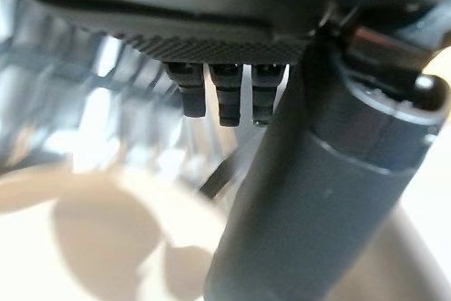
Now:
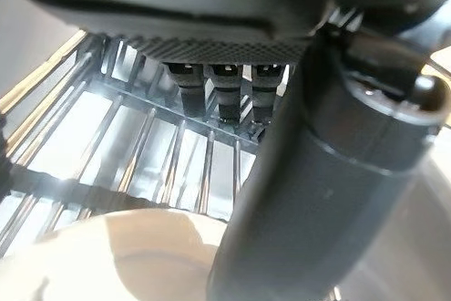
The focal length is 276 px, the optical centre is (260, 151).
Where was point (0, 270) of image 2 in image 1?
out of view
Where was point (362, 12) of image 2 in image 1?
on the gripper
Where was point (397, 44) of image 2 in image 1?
on the gripper
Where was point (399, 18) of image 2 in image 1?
on the gripper
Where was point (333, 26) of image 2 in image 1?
on the gripper
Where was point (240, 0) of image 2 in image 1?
on the gripper
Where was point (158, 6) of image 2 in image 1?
on the gripper
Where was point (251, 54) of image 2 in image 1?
on the gripper
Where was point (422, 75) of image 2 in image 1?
on the gripper
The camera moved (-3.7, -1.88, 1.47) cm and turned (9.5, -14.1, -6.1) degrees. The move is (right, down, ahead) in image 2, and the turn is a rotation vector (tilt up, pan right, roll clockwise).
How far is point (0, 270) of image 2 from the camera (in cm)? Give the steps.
In image 1: out of view, so can't triangulate
Depth by eye ≈ 12.8 cm
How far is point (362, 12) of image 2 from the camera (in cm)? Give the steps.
In image 1: it moves with the camera, so can't triangulate
Depth by eye ≈ 5.0 cm
